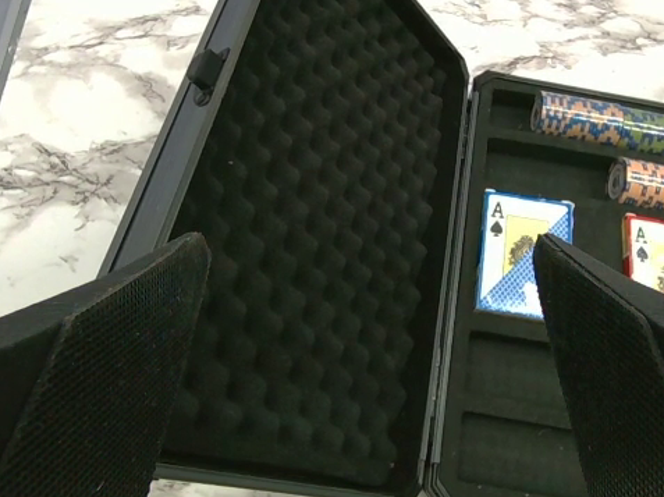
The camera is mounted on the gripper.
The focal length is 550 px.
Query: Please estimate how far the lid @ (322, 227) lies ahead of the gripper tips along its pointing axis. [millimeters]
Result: 105 mm.
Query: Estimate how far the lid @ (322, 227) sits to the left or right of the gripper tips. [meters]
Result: 0.036 m to the left.
